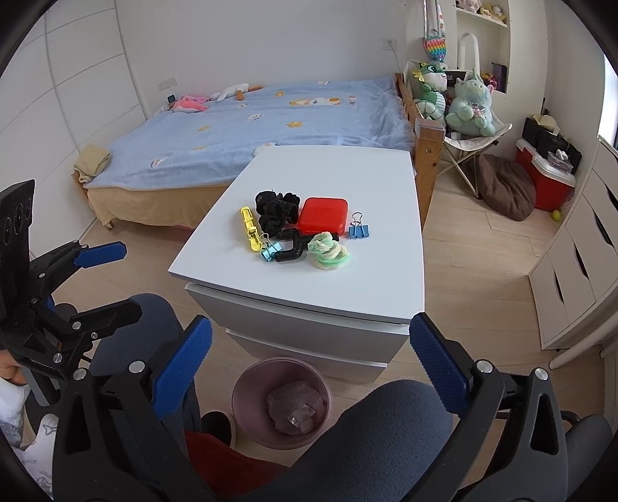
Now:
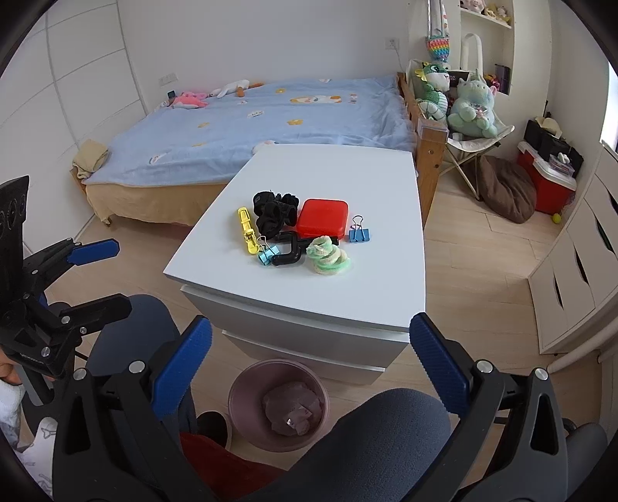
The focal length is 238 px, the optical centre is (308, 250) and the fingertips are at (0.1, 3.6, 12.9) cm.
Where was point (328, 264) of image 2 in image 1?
[329, 259]
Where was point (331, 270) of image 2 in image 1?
[332, 265]
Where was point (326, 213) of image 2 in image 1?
[327, 211]
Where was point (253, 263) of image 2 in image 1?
[256, 260]
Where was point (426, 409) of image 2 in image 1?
[428, 399]
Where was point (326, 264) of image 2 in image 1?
[327, 259]
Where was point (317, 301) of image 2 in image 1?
[319, 295]
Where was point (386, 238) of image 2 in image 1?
[385, 234]
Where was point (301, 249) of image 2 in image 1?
[303, 245]
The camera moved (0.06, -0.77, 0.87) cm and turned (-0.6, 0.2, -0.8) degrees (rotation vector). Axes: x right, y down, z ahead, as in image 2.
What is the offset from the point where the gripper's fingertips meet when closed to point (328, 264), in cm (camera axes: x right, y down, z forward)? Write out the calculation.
In image 1: (329, 259)
Lens distortion: small
Without the rotation = (329, 259) rotated by (0.6, -0.2, 0.8) degrees = (328, 257)
Parallax in y = 257 - 264 = -7 px, too small to triangulate
Depth by eye: about 25.9 cm
Right of the camera = (x - centre x) * depth / focal length = (328 - 308) * 25.9 / 238 = 2.2 cm
Down from the camera = (y - centre y) * depth / focal length = (264 - 250) * 25.9 / 238 = 1.5 cm
From the fingertips = (right, down, depth) - fingertips = (2.2, 1.5, 25.9) - (0.1, 3.6, 12.9) = (2.1, -2.1, 13.0) cm
Between the fingers? no
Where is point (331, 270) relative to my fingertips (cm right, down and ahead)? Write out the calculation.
In image 1: (332, 265)
Lens distortion: small
Without the rotation = (332, 265) rotated by (0.6, -0.2, 0.8) degrees = (331, 263)
Parallax in y = 263 - 270 = -7 px, too small to triangulate
Depth by eye: about 26.6 cm
Right of the camera = (x - centre x) * depth / focal length = (331 - 308) * 26.6 / 238 = 2.6 cm
Down from the camera = (y - centre y) * depth / focal length = (270 - 250) * 26.6 / 238 = 2.2 cm
From the fingertips = (right, down, depth) - fingertips = (2.6, 2.2, 26.6) - (0.1, 3.6, 12.9) = (2.5, -1.4, 13.7) cm
Between the fingers? no
